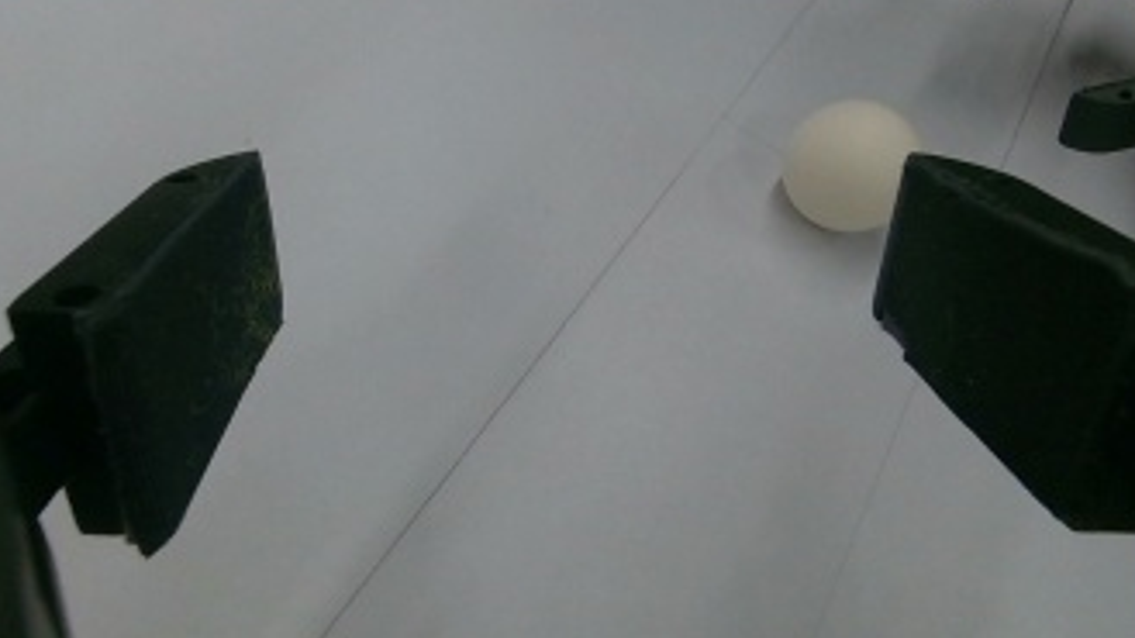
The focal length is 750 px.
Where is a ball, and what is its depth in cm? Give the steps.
Location: (843, 163)
Edges: (820, 224), (871, 100)
Apparent size = √((871 − 820)² + (224 − 100)²) = 134 px
Physical size ≈ 3.9 cm
Depth = focal length × physical size ÷ apparent size = 750 × 3.9 ÷ 134 = 21.8 cm
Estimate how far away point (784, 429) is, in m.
0.202
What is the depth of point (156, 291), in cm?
7.2
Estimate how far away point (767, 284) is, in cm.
22.7
